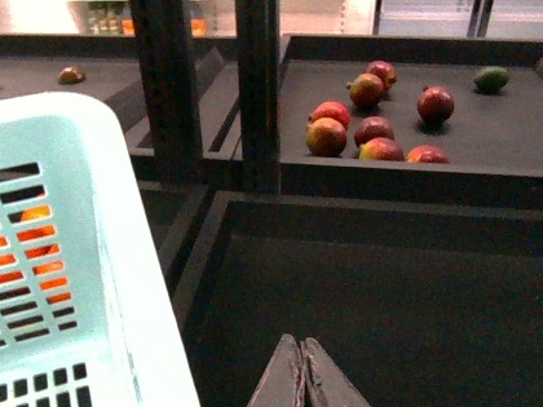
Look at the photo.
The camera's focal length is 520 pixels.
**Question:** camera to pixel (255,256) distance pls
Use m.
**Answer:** Approximately 0.791 m.

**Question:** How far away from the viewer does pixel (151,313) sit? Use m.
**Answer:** That's 0.181 m.

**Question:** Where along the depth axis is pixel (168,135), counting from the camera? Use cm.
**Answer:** Roughly 81.1 cm from the viewpoint.

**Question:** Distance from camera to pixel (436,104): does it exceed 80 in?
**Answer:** no

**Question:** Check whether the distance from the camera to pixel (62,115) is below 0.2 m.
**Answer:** no

